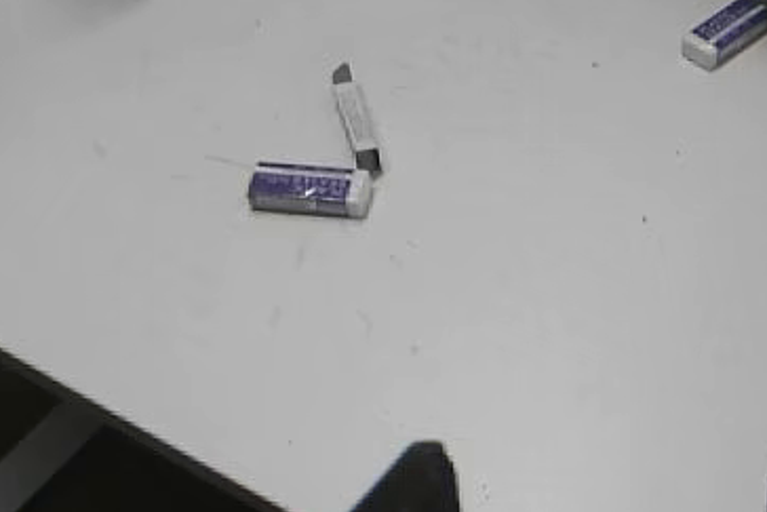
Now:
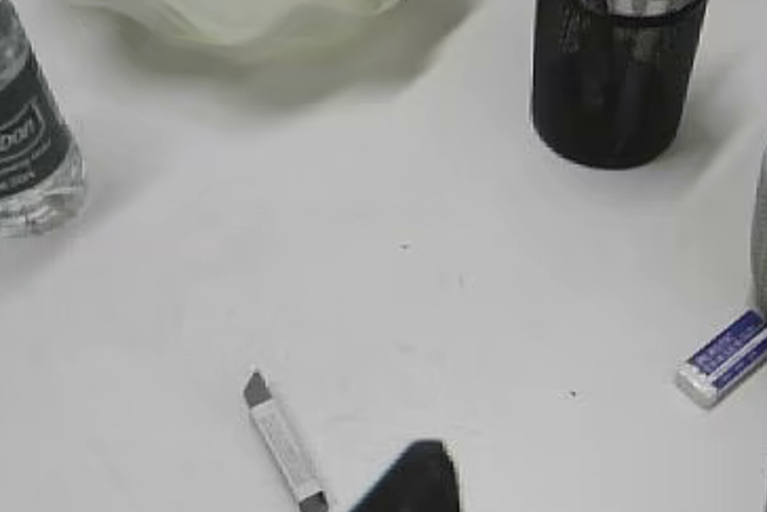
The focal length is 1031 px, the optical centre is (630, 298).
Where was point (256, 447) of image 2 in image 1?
[333, 111]
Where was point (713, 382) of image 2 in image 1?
[714, 44]
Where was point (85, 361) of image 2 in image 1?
[183, 56]
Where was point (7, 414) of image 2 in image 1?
[123, 91]
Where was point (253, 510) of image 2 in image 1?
[333, 147]
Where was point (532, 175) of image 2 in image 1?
out of view
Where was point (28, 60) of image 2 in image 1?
out of view
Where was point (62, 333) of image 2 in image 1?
[163, 39]
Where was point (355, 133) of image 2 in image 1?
out of view
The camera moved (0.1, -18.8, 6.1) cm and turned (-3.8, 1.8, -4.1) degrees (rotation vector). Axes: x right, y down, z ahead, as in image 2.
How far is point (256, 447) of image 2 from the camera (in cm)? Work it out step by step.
Match in image 1: (333, 111)
Lens distortion: small
With the camera's turn undone = (333, 111) rotated by (3.8, -1.8, 4.1) degrees = (310, 15)
Parallax in y = 15 - 447 = -432 px
Pixels from centre = 15 - 298 = -283 px
Depth = (focal length · move down - pixels from centre · move ahead) / parallax = (1031 · (-18.8) - (-283) · 6.1) / (-432) = (-19382.8 - (-1726.3)) / (-432) = -17656.5 / (-432) = 40.9 cm
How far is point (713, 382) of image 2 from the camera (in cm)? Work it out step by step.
Match in image 1: (714, 44)
Lens distortion: small
With the camera's turn undone = (714, 44) rotated by (3.8, -1.8, 4.1) degrees = (703, -23)
Parallax in y = -23 - 382 = -405 px
Pixels from centre = -23 - 298 = -321 px
Depth = (focal length · move down - pixels from centre · move ahead) / parallax = (1031 · (-18.8) - (-321) · 6.1) / (-405) = (-19382.8 - (-1958.1)) / (-405) = -17424.7 / (-405) = 43.0 cm
